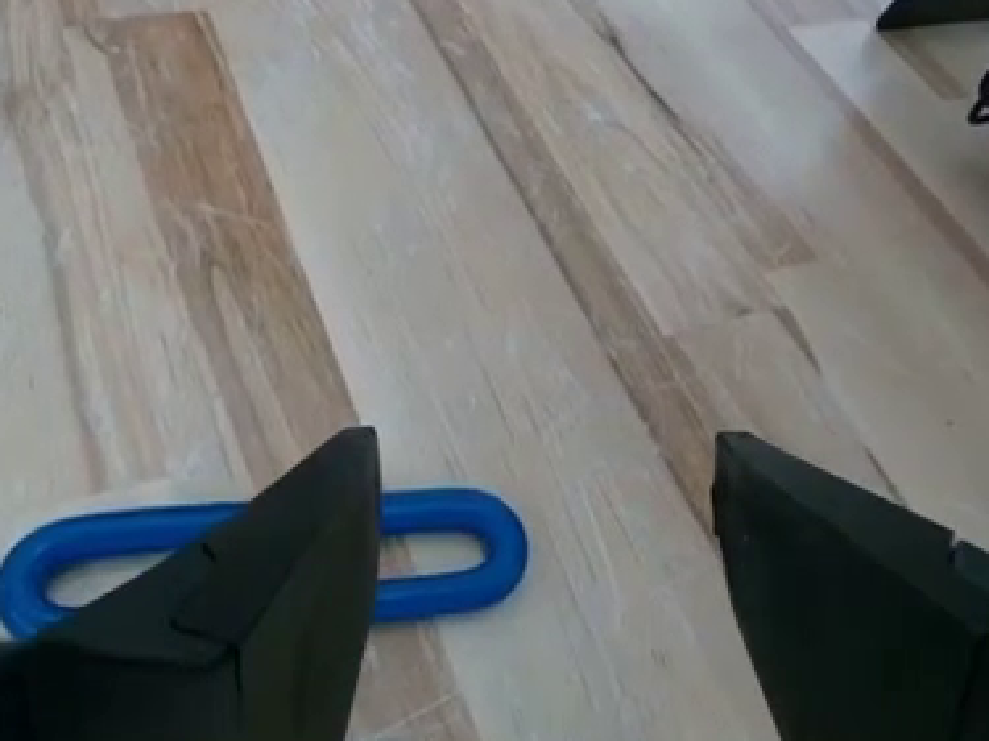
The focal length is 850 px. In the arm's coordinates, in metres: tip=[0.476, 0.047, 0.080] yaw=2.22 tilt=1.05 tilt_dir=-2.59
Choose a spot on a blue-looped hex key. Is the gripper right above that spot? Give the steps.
Blue-looped hex key: pixel (454, 597)
Where the gripper would land: (458, 667)
Offset right in the image ≈ -0.002 m
Offset up in the image ≈ 0.012 m
Image right, in the arm's axes = (cos(yaw), sin(yaw)) = (cos(2.22), sin(2.22)) = (-0.605, 0.797)
Image up, in the arm's axes = (-sin(yaw), cos(yaw)) = (-0.797, -0.605)
Move = offset right × image right + offset up × image up = -0.002 × (-0.605, 0.797) + 0.012 × (-0.797, -0.605) = (-0.008, -0.009) m
Target = tip + move = (0.476, 0.047) + (-0.008, -0.009) = (0.468, 0.038) m
Length of the move = √((-0.008)² + (-0.009)²) = 0.012 m
Lined up (within 0.02 m)? 0.012 < 0.02, so yes
